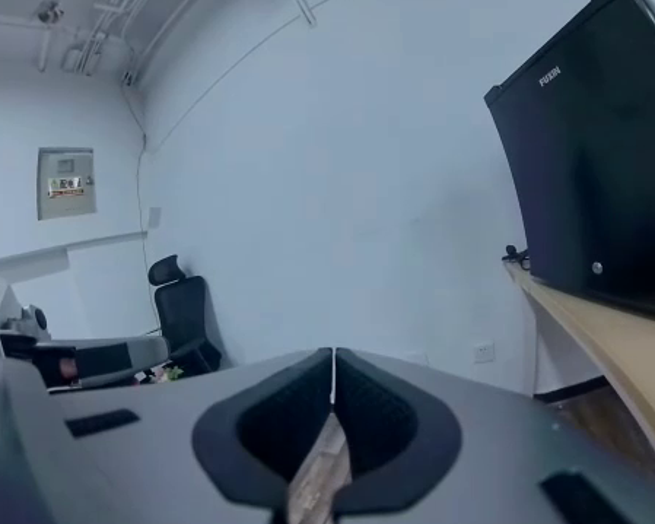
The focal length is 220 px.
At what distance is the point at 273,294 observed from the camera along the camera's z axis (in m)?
1.184

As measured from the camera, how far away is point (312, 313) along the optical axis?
1.103 m

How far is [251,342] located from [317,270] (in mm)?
742

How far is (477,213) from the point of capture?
2.260 feet

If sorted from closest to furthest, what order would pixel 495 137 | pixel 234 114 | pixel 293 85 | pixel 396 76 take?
pixel 495 137, pixel 396 76, pixel 293 85, pixel 234 114

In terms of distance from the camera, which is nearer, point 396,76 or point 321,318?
point 396,76

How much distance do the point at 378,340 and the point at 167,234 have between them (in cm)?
171.8

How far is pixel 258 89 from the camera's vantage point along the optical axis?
931mm

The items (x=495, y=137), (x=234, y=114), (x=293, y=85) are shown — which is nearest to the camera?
(x=495, y=137)

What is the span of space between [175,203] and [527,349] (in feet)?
7.212

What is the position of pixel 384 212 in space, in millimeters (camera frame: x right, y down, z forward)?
(225, -195, 837)

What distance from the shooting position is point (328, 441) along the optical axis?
3.357ft

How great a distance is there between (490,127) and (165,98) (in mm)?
2210

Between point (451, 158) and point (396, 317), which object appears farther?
point (396, 317)

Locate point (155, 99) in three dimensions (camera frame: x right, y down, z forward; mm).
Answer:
(-1538, -1380, 1348)

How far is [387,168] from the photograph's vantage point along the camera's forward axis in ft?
2.586

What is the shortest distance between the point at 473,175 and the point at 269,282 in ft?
3.510

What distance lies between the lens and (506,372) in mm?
760

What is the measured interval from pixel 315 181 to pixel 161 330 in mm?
1692

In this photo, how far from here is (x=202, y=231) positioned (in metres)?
1.334

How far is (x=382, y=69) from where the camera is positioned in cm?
68.1

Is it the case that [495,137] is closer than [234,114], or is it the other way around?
[495,137]

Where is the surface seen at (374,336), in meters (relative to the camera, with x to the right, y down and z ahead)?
(0.214, 0.348, 0.992)
